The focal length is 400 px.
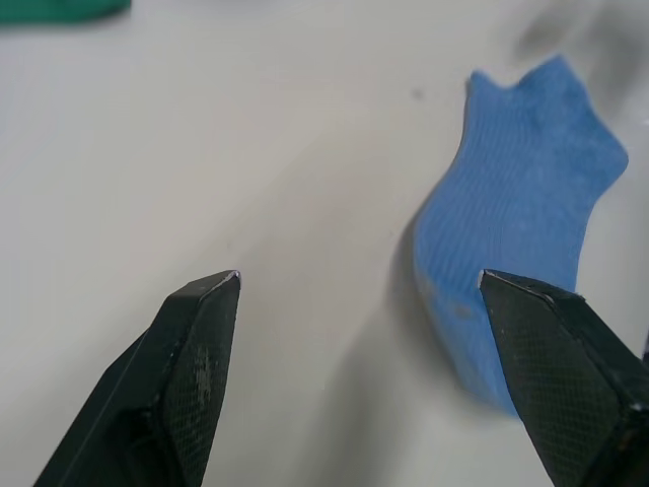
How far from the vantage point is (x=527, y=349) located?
3.11 inches

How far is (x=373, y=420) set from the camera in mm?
135

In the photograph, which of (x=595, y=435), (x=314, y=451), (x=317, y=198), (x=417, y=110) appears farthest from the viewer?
(x=417, y=110)

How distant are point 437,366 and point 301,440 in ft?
0.188

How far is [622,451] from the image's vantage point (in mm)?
57

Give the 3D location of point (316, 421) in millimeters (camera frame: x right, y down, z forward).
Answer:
(-3, 58, 130)

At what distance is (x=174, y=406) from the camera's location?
0.061 m

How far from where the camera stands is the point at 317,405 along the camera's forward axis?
13.3cm

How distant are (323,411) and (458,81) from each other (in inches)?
8.50

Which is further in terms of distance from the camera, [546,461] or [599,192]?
[599,192]

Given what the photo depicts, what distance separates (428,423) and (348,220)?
0.282ft

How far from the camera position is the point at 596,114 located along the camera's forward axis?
27.0 cm

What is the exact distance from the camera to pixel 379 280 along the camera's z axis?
16.4 centimetres

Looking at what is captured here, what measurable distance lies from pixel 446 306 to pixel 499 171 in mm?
92

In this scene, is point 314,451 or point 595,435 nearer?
point 595,435

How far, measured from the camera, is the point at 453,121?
0.230 m

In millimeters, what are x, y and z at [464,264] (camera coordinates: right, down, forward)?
(59, 9, 169)

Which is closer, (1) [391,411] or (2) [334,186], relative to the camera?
(1) [391,411]

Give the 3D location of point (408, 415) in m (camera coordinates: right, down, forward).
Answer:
(0.029, 0.060, 0.138)

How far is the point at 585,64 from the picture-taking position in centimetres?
30.1

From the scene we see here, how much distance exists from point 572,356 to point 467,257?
0.109m

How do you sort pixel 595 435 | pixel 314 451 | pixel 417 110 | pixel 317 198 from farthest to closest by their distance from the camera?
pixel 417 110
pixel 317 198
pixel 314 451
pixel 595 435

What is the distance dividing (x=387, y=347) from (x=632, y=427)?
0.097 m
